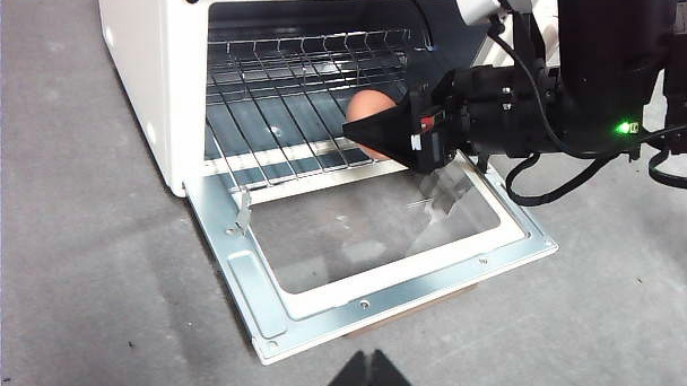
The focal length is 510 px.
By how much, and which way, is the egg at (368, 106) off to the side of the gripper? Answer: 0.2 centimeters to the left
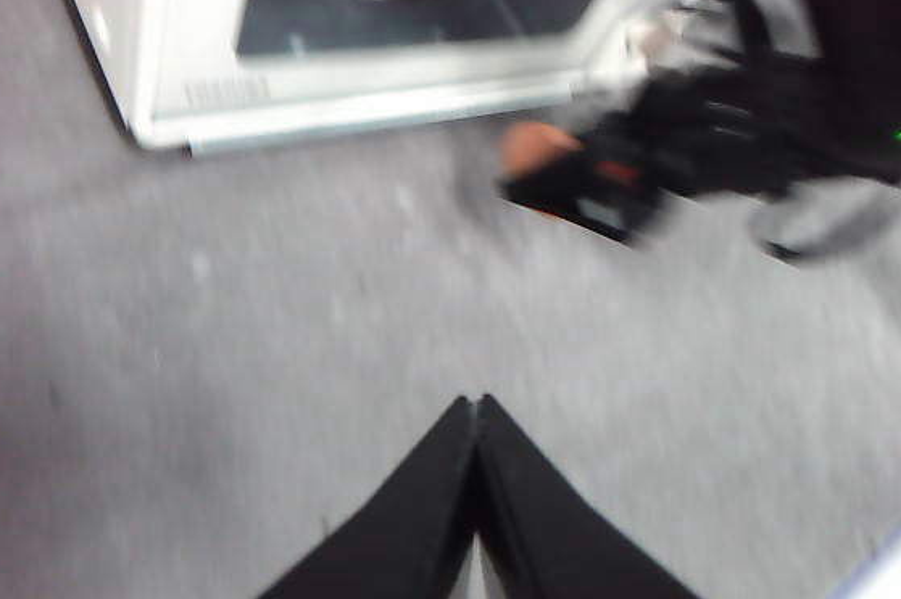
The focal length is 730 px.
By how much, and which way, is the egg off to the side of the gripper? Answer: 3.3 centimeters to the right
